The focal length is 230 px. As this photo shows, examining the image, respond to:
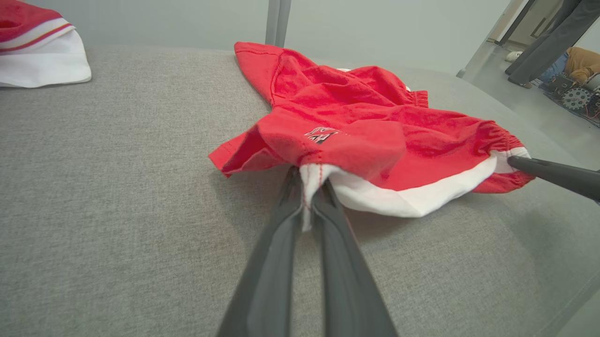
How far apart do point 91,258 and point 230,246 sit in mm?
76

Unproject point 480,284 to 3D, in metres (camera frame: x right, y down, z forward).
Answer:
(0.145, 0.099, 0.176)

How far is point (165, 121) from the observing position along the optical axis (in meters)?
0.203

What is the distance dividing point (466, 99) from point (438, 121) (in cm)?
27.1

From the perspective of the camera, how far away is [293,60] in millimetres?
293

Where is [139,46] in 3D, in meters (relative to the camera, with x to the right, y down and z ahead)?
(-0.219, -0.158, 0.307)

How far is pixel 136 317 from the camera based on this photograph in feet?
0.370

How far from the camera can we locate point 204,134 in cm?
20.3

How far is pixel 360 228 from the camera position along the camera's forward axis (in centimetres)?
17.4

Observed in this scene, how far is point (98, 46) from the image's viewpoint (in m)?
0.282

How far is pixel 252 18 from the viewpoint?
1.933 feet

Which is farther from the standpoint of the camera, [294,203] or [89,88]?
[89,88]

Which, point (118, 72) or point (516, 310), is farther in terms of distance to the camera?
point (118, 72)

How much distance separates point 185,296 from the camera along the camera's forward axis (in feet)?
0.405

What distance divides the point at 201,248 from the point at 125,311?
4.6 centimetres

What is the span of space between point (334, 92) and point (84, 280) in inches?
10.19
